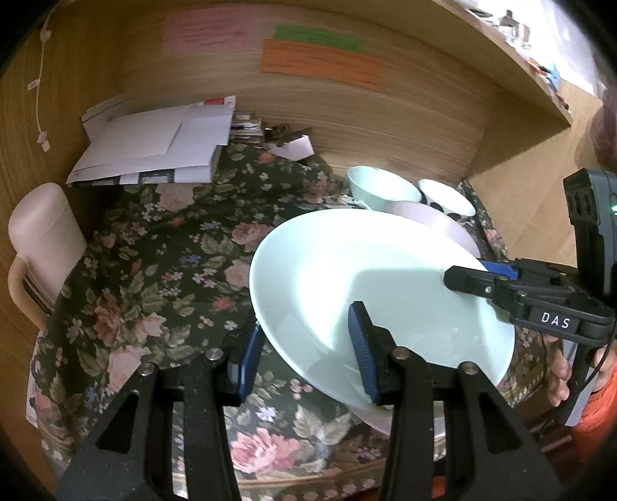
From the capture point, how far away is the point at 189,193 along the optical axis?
0.889ft

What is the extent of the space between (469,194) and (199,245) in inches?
22.87

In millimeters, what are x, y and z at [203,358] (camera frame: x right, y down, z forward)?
(-38, 40, 73)

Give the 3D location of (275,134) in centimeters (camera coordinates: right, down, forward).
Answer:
(-5.4, -18.3, 34.7)

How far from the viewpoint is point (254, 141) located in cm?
28.5

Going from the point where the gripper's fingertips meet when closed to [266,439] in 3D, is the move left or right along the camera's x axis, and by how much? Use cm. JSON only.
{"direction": "left", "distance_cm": 3.3}

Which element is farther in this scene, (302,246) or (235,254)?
(235,254)

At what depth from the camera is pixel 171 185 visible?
0.252 meters

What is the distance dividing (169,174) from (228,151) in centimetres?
9.1

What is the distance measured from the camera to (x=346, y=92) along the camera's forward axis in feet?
1.138

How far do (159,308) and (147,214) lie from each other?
0.139 m

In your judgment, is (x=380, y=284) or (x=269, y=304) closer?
(x=269, y=304)

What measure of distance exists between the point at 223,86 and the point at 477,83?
20.37 inches

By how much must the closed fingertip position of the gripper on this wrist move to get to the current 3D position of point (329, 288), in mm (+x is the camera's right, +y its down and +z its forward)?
(13, -9, 17)

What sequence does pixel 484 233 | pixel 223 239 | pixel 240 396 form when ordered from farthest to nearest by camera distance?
1. pixel 484 233
2. pixel 223 239
3. pixel 240 396

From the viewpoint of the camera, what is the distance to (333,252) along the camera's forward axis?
171 millimetres

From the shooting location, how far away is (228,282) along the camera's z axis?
0.814ft

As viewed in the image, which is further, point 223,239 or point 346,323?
point 223,239

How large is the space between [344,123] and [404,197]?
0.605 ft

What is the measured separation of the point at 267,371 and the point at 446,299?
0.158m

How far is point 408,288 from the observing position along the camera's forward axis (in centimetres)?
15.9

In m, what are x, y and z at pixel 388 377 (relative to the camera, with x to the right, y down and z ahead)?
(0.027, 0.044, 0.068)

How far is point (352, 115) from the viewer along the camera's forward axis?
381 mm

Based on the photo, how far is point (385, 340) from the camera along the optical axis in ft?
0.284

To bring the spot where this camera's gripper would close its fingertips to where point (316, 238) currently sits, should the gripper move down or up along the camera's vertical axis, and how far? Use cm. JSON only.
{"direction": "up", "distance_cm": 4.2}

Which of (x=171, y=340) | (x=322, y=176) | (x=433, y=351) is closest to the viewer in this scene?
(x=433, y=351)

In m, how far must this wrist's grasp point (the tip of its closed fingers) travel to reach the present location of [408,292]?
0.076
